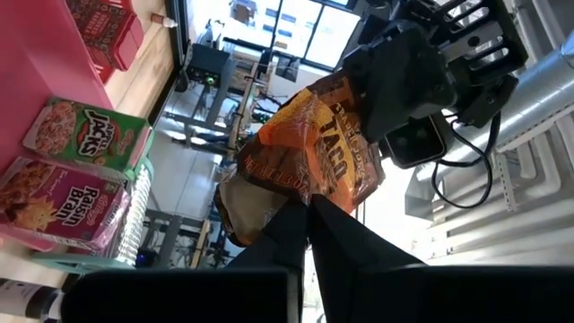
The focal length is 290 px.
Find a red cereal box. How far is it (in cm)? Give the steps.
Location: (65, 205)
Opposite edges: (49, 240), (70, 168)
Apparent size = sqrt((70 - 49)^2 + (240 - 168)^2) = 75 px
Actual size: about 8.0 cm
Distance from the camera = focal length * actual size / apparent size = 290 * 8.0 / 75 = 30.9 cm
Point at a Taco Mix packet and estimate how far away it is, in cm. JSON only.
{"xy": [309, 156], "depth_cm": 11.3}
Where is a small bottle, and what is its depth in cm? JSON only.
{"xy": [160, 19], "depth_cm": 57.3}
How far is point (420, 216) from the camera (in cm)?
339.6
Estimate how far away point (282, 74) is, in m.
4.446
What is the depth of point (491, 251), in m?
2.410
